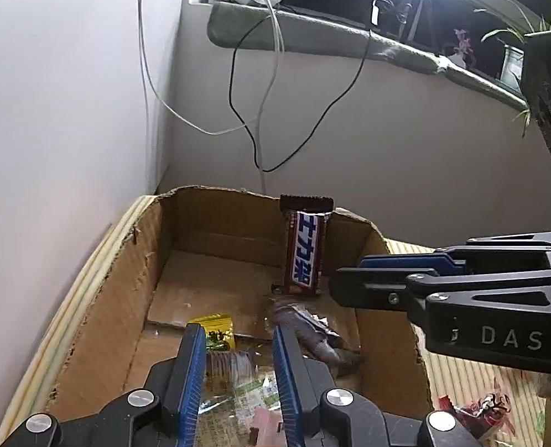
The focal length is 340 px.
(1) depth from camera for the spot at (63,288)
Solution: Somewhere near 24.9 cm.
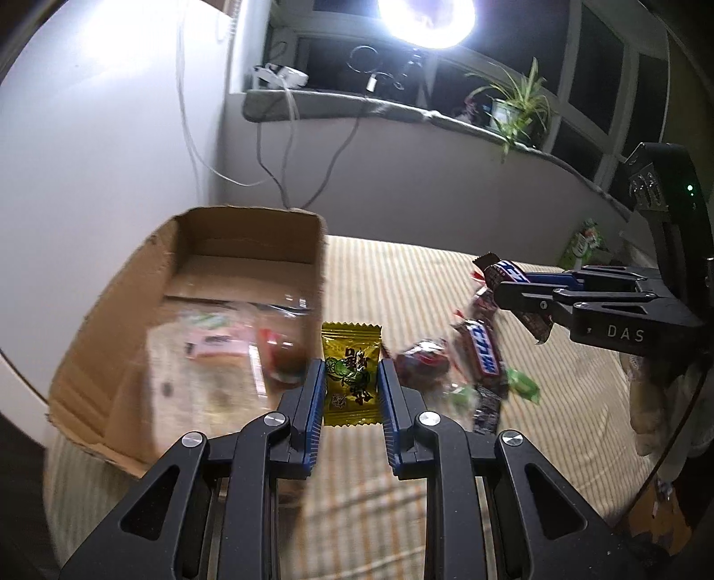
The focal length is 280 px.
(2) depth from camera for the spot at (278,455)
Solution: Somewhere near 6.6 cm.
